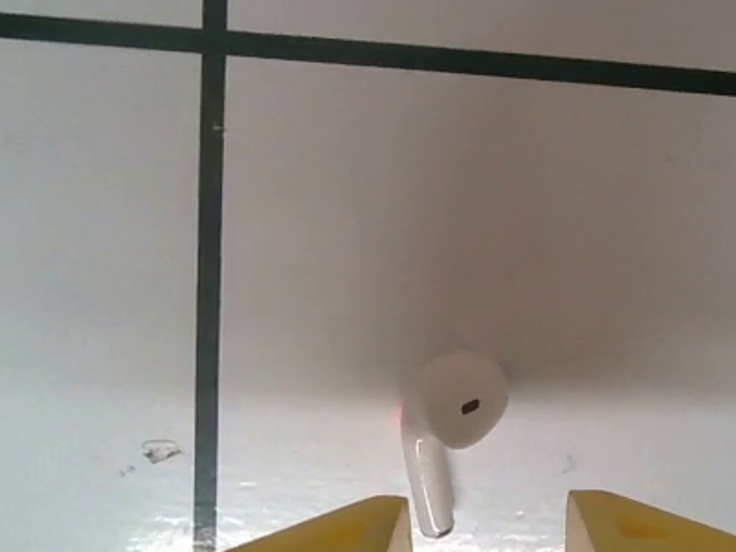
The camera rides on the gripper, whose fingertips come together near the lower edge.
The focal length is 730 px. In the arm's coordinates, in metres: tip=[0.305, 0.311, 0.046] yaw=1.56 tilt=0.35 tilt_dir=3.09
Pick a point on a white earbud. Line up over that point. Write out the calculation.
White earbud: pixel (446, 433)
Going straight down, the gripper lands at: (484, 437)
Error right in the picture: about -0.007 m
Error up in the picture: about 0.001 m
Picture right, in the arm's axes = (cos(yaw), sin(yaw)) = (cos(1.56), sin(1.56)) = (0.011, 1.000)
Picture up, in the arm's axes = (-sin(yaw), cos(yaw)) = (-1.000, 0.011)
Move = error right * picture right + error up * picture up = -0.007 * (0.011, 1.000) + 0.001 * (-1.000, 0.011) = (-0.001, -0.007) m
Target = tip + move = (0.305, 0.311) + (-0.001, -0.007) = (0.304, 0.304) m
Length of the move = sqrt((-0.001)^2 + (-0.007)^2) = 0.007 m
Lined up before the move (within 0.02 m)? 0.007 < 0.02, so yes
